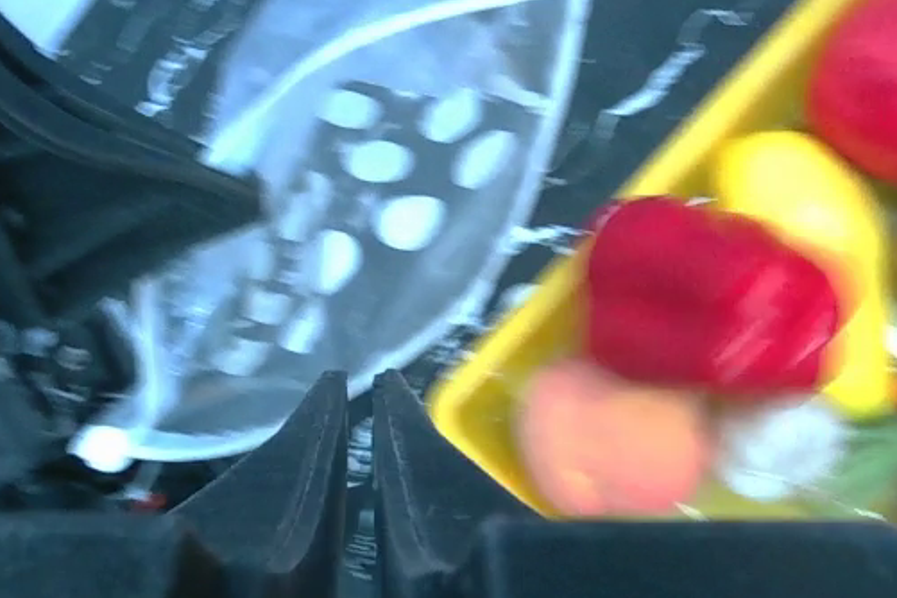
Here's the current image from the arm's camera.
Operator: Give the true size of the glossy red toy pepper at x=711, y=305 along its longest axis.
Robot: 84 mm
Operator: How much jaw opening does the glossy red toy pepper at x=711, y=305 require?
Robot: 58 mm
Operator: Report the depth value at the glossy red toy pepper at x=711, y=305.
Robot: 245 mm
